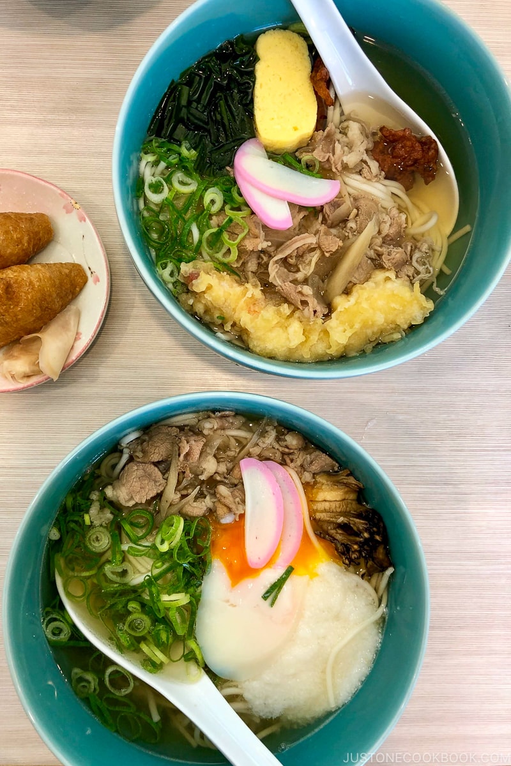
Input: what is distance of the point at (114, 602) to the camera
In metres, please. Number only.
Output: 0.340
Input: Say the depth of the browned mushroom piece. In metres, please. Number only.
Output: 0.347
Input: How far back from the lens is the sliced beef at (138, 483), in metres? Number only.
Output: 0.339
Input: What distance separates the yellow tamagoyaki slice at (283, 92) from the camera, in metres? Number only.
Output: 0.351
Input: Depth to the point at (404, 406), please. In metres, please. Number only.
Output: 0.380
